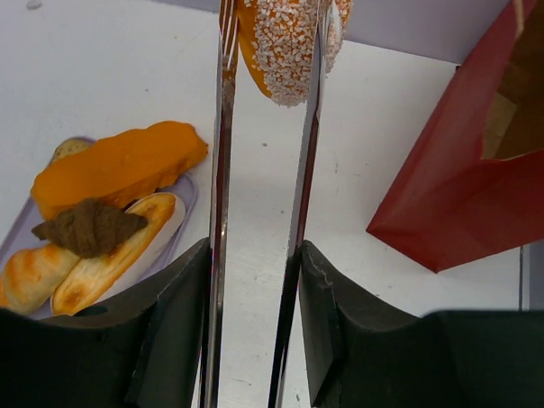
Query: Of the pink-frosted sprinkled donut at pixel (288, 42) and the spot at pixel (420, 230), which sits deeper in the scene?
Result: spot at pixel (420, 230)
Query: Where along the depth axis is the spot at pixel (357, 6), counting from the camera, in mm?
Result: 528
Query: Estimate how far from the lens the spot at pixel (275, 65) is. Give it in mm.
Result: 157
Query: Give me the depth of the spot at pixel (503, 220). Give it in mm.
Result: 304
